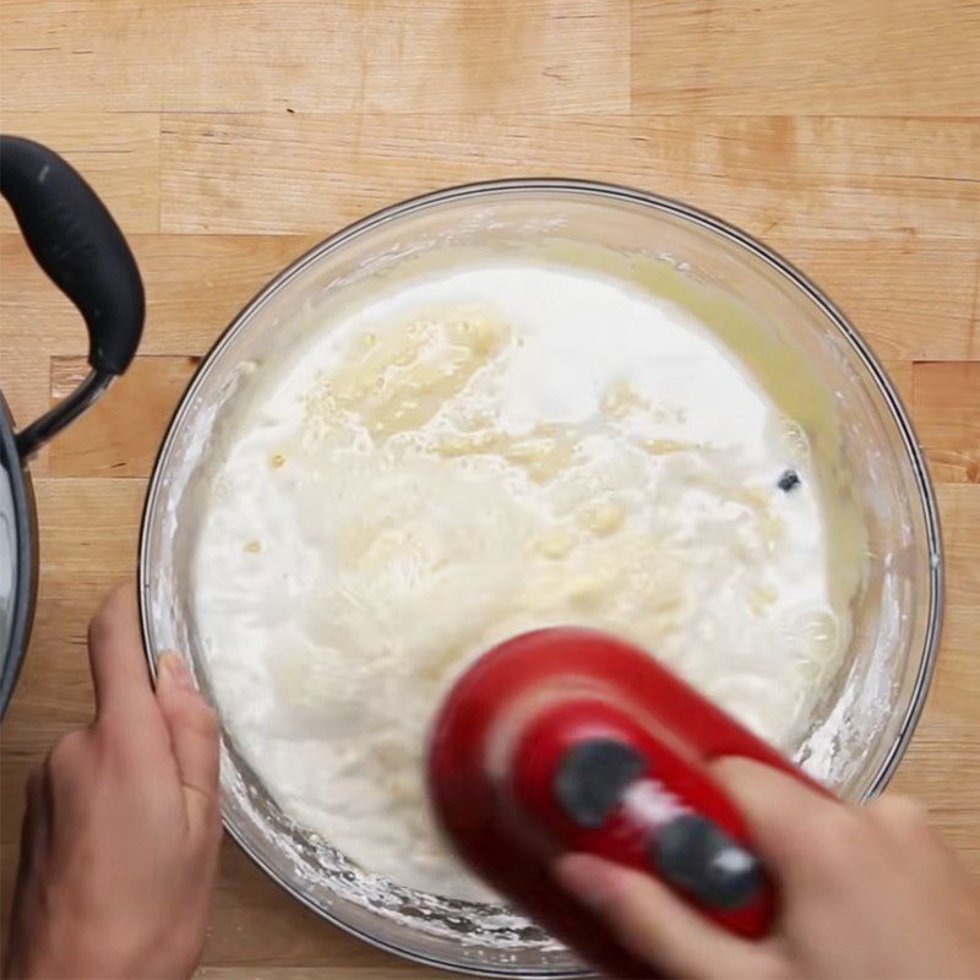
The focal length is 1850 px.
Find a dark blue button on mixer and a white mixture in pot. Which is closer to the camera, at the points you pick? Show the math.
Dark blue button on mixer: at (706, 861), depth ≈ 52.7 cm
White mixture in pot: at (494, 534), depth ≈ 67.8 cm
Comparison: 52.7 < 67.8
Closer: dark blue button on mixer
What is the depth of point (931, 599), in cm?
67.1
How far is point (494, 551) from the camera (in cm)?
67.7
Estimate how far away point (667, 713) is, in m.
0.588
